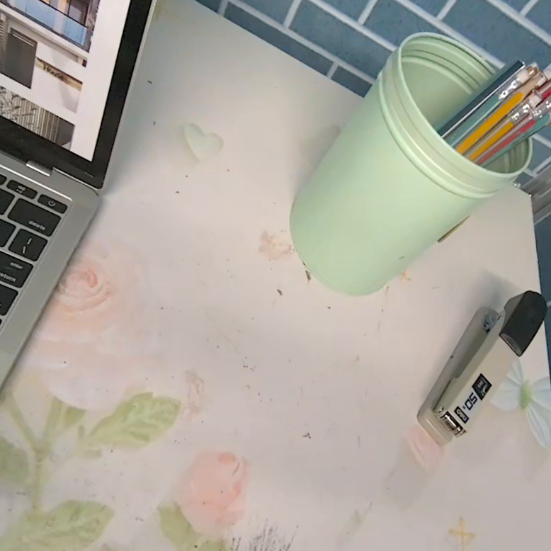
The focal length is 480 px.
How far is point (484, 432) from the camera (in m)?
0.423
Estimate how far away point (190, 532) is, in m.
0.289
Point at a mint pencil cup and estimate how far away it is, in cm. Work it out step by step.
Pixel: (389, 190)
Edge pixels: (346, 124), (461, 221)
Span in pixels = sqrt((461 - 346)**2 + (221 - 124)**2) = 150 px
Actual span ~ 10.0 cm
Depth = focal length * actual span / span in pixels = 480 * 10.0 / 150 = 32.0 cm
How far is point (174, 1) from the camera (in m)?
0.451
